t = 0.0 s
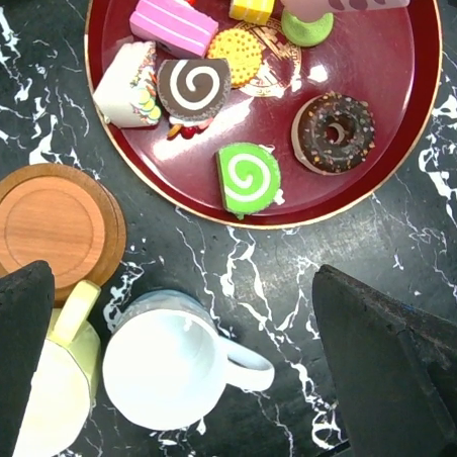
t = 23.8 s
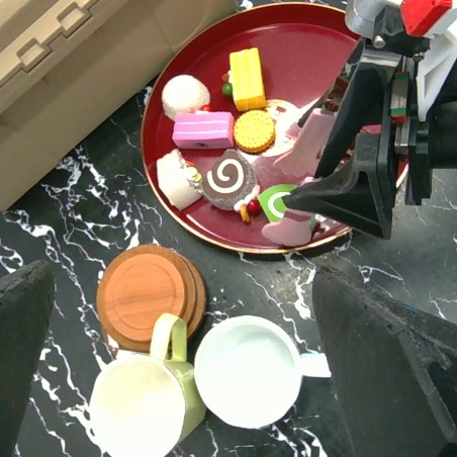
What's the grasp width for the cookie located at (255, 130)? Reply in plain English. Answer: 0.045 m or so.
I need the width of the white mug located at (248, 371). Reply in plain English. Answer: I'd estimate 0.089 m.
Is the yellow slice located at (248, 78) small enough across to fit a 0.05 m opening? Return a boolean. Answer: True
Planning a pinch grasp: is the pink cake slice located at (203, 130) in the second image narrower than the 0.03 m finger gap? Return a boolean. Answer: False
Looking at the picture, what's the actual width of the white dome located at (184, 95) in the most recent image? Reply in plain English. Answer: That'd be about 0.055 m.
